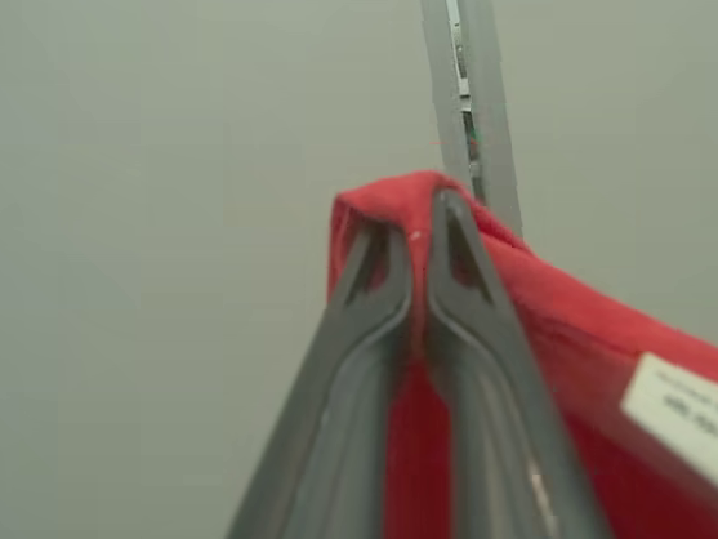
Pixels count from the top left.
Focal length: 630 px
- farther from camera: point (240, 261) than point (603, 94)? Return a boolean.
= True
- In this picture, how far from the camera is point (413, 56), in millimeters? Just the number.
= 578
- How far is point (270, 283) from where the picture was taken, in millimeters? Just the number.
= 639
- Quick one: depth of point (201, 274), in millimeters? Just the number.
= 622
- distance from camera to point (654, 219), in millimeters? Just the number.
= 561
